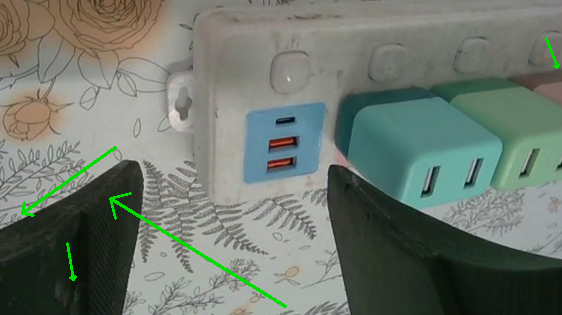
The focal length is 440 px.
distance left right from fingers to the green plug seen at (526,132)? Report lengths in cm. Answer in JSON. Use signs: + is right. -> {"right_cm": 10.5}
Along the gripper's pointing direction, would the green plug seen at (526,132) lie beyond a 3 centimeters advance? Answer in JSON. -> {"estimate": false}
